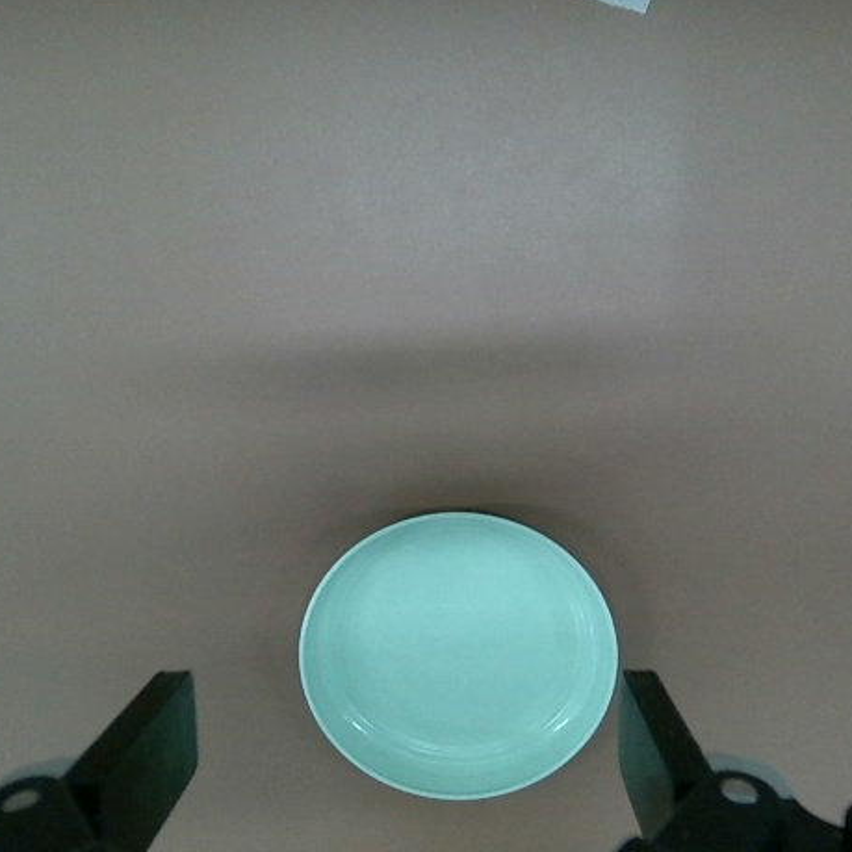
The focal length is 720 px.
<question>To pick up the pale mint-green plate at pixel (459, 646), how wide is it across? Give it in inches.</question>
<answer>7.7 inches.</answer>
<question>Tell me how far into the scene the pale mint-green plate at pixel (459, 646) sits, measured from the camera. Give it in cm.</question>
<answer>46.7 centimetres.</answer>
